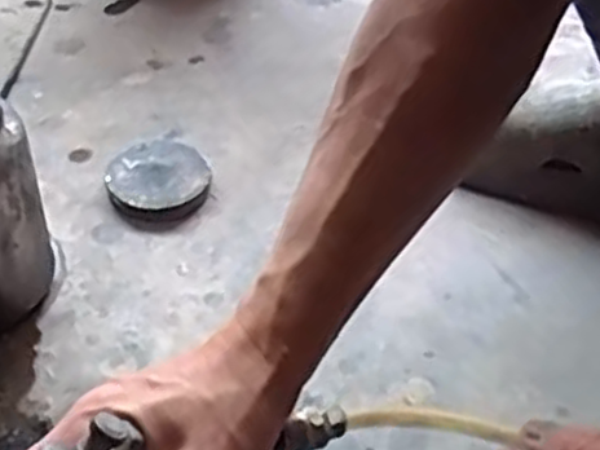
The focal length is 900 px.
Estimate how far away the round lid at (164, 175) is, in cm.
66.6
